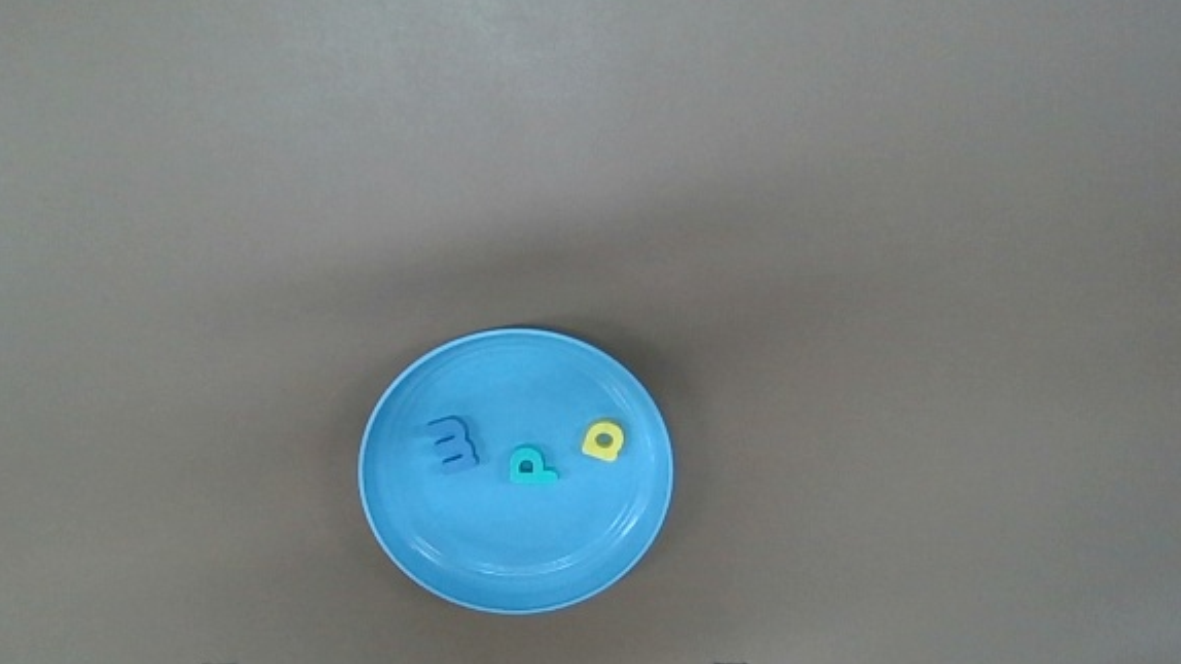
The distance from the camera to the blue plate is 51.2 cm.
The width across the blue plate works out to 19.7 cm.
